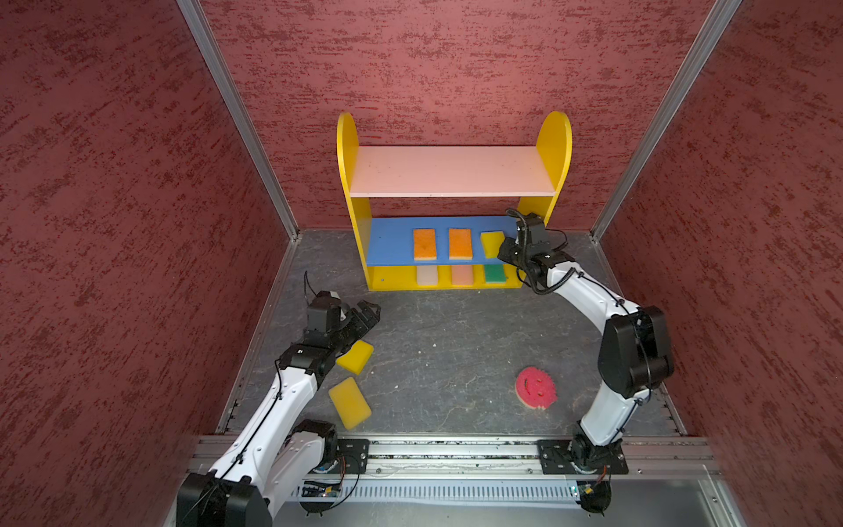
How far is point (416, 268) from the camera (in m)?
1.076
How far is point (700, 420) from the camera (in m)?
0.797
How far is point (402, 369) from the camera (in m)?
0.893
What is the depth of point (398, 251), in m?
0.975
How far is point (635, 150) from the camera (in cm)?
100.9
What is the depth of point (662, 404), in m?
0.865
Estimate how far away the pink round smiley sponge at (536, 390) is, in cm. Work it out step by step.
Actual size ≈ 10.4 cm
Edge pixels: (523, 403), (550, 376)
Size in pixels = √((550 - 523)² + (403 - 376)²) = 38 px
Focal length ≈ 320 px
Depth = focal length × actual size / size in pixels = 320 × 10.4 / 38 = 87.6 cm
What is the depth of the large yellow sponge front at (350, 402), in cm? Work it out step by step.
Actual size ≈ 12.0 cm
Edge pixels: (339, 381), (361, 423)
Size in pixels = √((361 - 339)² + (423 - 381)²) = 47 px
Depth = focal length × actual size / size in pixels = 320 × 12.0 / 47 = 81.7 cm
